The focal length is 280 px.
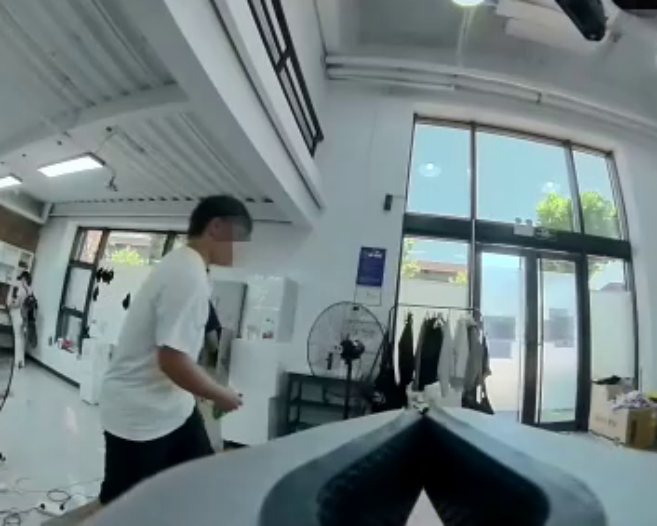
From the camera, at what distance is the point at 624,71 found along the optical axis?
2338mm

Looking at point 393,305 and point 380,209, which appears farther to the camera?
point 380,209

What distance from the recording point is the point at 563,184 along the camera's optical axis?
10.077ft

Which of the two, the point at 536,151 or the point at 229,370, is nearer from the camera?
the point at 229,370

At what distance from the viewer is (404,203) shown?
326.3 cm

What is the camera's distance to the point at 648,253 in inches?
86.71

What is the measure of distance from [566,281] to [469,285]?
1.406m

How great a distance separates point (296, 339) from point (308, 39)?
3.532m

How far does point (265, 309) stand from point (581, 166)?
493.6cm

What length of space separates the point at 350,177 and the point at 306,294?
154.7 centimetres

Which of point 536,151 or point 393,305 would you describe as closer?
point 393,305

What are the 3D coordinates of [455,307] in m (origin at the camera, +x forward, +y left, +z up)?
(2.921, -1.418, -0.517)

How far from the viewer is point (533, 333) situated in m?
2.712

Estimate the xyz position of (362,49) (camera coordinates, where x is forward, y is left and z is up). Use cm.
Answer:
(393.6, -32.1, 344.2)

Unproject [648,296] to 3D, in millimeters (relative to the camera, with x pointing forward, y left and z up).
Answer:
(2078, -4109, -423)

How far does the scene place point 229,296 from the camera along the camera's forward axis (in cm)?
299.0

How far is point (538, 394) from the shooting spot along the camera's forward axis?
8.205 feet

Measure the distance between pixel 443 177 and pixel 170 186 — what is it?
3560 millimetres

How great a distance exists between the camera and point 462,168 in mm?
3476

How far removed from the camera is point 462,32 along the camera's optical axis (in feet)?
9.309

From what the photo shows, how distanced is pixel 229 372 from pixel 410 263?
91.04 inches
